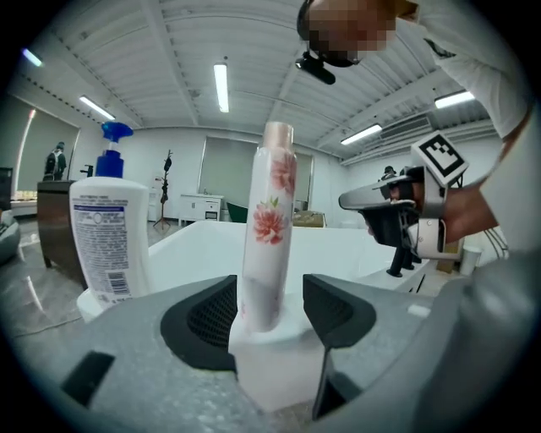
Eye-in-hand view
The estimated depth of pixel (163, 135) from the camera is 9 feet.
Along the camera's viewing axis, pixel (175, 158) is 10 feet out.
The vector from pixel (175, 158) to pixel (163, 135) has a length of 3 feet.
